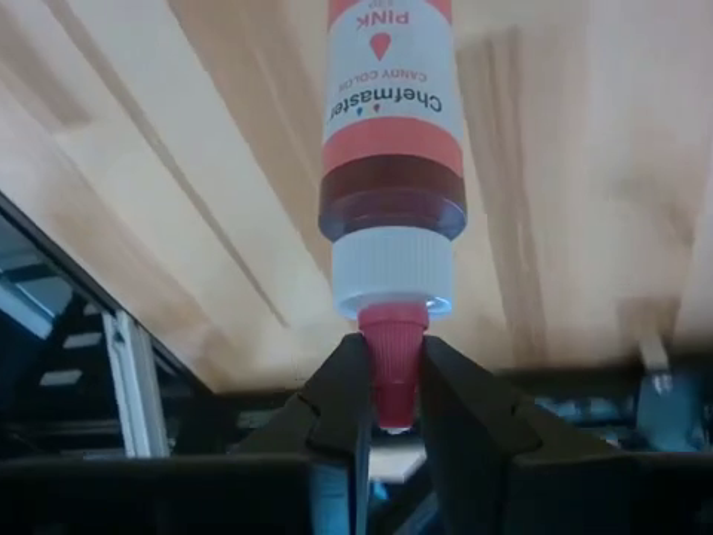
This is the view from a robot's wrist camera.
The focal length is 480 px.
Guess how far pixel (437,28) is from the lens. Use inches. -> 4.6
What's the z-distance of pixel (599,88) from the camera in inches? -> 6.8
distance camera pixel (15,237)
Use inches. -> 10.5
What depth does the camera see pixel (493,179) at in inches? -> 8.1
Less than 20 inches from the camera: is that where pixel (456,338) is? Answer yes or no. -> yes
What's the length of the vector from pixel (15,237) to pixel (513,170) in inches? -> 10.5
What's the range from the camera to pixel (513,170) in inches? -> 8.0
